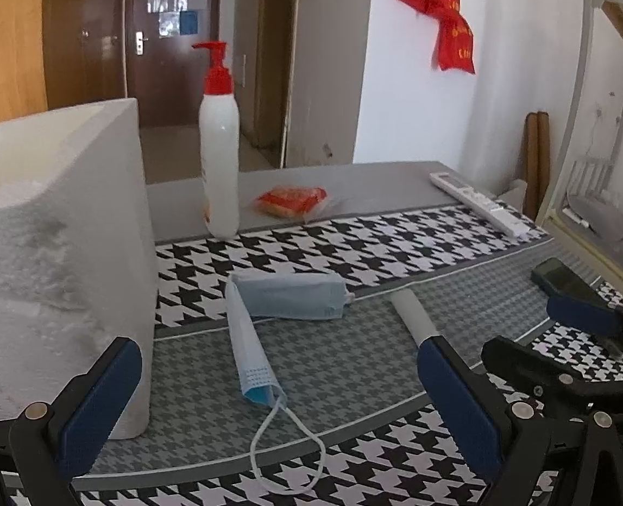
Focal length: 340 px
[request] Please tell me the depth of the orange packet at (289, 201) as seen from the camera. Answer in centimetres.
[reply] about 39 cm
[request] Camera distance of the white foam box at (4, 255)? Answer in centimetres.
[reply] about 8 cm
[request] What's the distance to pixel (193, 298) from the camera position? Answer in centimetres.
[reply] about 27 cm
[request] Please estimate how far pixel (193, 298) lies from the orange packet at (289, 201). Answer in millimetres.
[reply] about 170 mm
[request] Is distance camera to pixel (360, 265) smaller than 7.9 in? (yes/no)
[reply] no
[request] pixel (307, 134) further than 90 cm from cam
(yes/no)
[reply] yes
